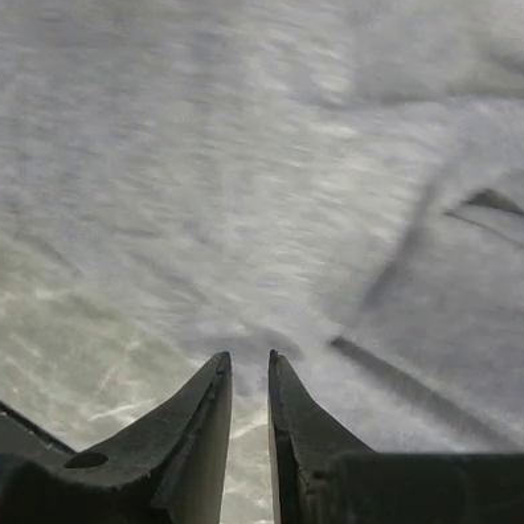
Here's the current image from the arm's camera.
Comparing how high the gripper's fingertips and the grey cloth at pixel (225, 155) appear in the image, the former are lower.
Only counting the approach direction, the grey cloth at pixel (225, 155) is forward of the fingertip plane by 0.081 m.
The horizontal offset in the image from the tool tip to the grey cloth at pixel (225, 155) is 0.011 m to the left.
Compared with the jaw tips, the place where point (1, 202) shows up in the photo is higher.
